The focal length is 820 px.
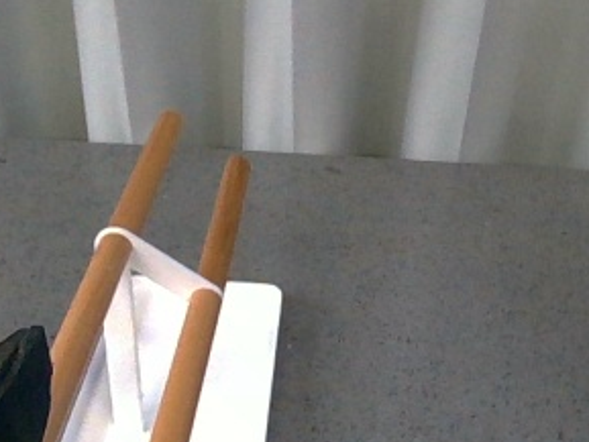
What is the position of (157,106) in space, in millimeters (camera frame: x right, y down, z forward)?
(-119, -100, 708)

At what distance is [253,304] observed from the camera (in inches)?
21.25

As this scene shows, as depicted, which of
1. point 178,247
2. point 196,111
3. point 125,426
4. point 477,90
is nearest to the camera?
point 125,426

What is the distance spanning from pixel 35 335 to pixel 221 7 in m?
0.607

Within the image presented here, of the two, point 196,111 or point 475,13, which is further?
point 196,111

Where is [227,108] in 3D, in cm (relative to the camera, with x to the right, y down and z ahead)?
(-6.0, -10.1, 73.1)

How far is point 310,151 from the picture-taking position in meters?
0.725

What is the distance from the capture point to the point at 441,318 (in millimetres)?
542

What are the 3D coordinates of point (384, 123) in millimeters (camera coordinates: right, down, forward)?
(80, -88, 723)

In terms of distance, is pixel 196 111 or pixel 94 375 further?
pixel 196 111

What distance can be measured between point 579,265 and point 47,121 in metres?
0.486

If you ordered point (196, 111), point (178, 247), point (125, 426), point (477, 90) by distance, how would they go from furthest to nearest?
1. point (196, 111)
2. point (477, 90)
3. point (178, 247)
4. point (125, 426)

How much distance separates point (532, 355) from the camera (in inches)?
20.34

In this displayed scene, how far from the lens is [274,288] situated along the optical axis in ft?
1.798

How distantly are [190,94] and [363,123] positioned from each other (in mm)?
156

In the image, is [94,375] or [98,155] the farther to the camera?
[98,155]

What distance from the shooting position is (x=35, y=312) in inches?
20.93

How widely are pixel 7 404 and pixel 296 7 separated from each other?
0.574 m

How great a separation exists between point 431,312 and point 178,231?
20.0cm

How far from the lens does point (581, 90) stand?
705 mm

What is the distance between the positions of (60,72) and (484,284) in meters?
0.415

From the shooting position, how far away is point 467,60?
2.131 feet

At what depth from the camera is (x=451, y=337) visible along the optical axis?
20.79 inches
